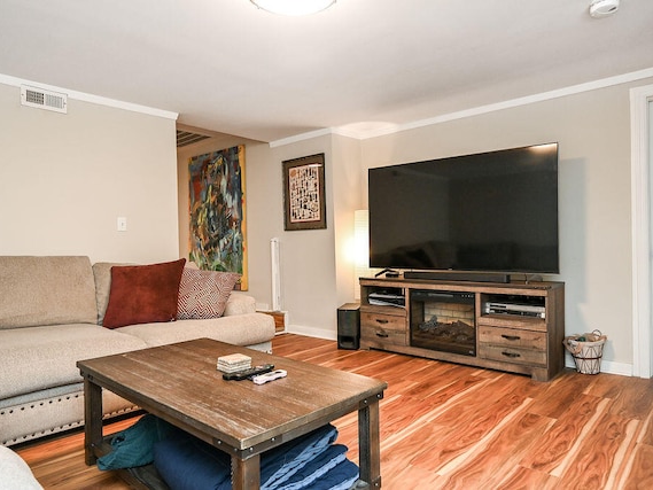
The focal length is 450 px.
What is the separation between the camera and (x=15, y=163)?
10.1 feet

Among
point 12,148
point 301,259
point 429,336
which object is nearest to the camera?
point 12,148

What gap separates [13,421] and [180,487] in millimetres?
1126

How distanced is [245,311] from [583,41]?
281 centimetres

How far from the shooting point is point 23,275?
2767 mm

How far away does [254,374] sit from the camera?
1.72m

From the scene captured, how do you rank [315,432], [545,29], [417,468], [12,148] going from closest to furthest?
1. [315,432]
2. [417,468]
3. [545,29]
4. [12,148]

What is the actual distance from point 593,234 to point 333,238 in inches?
88.0

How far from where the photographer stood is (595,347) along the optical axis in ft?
10.4

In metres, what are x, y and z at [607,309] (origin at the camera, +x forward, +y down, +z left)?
(3.30, 0.47, -2.07)

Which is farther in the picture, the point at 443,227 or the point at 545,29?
the point at 443,227

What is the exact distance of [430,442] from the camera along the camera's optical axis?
2187 mm

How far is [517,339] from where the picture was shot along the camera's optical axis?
10.6 feet

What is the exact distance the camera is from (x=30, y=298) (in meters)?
2.74

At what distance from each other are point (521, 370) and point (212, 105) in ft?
10.3

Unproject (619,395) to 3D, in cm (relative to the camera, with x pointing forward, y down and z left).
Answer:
(279, 94, -182)

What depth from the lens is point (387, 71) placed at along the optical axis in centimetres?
305

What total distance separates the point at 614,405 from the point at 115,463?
8.75ft

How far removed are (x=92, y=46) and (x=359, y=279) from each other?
271cm

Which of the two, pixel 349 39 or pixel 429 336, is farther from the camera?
pixel 429 336

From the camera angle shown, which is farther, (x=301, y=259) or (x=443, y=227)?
(x=301, y=259)

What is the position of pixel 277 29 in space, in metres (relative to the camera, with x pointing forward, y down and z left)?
(2.42, -1.17, 0.27)

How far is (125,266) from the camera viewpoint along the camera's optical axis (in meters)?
3.13
